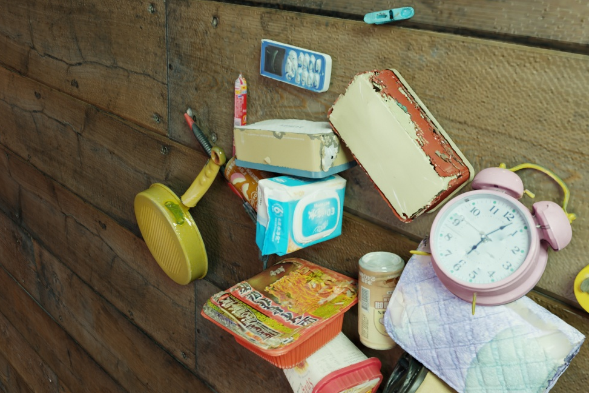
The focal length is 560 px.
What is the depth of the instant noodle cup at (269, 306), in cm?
76.7
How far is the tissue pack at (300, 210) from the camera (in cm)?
72.7
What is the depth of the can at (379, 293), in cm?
72.1
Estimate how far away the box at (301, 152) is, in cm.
74.8
